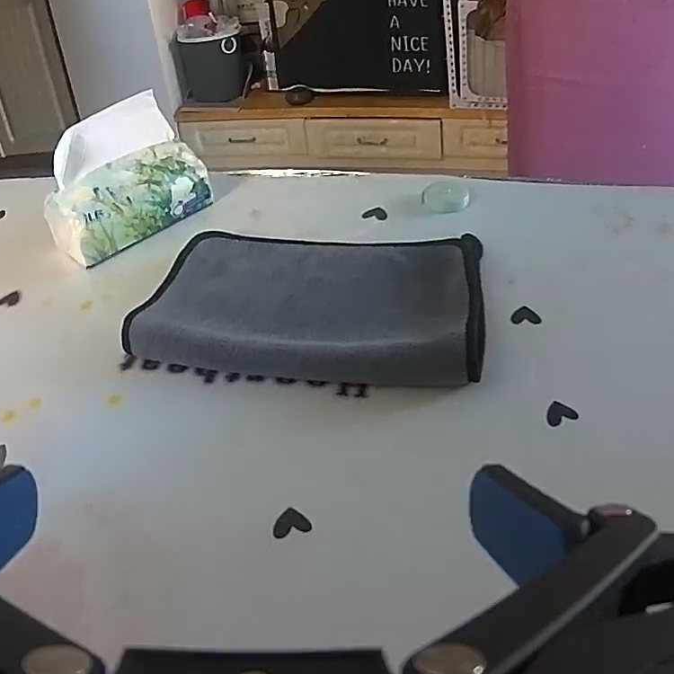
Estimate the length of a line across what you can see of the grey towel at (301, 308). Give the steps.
Physical size: about 29.4 cm
Edge pixels: (139, 307), (483, 311)
Size in pixels = sqrt((483 - 139)^2 + (311 - 307)^2) = 344 px
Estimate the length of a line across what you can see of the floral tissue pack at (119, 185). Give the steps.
Physical size: about 14.8 cm
Edge pixels: (85, 120), (147, 237)
Size in pixels = sqrt((147 - 85)^2 + (237 - 120)^2) = 132 px
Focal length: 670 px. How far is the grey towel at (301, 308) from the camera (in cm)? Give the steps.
Distance from the camera = focal length * physical size / size in pixels = 670 * 29.4 / 344 = 57.3 cm
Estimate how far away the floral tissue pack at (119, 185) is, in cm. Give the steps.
Distance from the camera = focal length * physical size / size in pixels = 670 * 14.8 / 132 = 75.1 cm
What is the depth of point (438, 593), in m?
0.358
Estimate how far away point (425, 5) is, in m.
1.962
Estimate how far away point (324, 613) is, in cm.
36.1
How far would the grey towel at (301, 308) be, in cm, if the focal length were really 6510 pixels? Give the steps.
Distance from the camera = focal length * physical size / size in pixels = 6510 * 29.4 / 344 = 556.4 cm
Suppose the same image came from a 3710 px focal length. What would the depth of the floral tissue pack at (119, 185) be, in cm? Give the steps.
Distance from the camera = focal length * physical size / size in pixels = 3710 * 14.8 / 132 = 416.0 cm
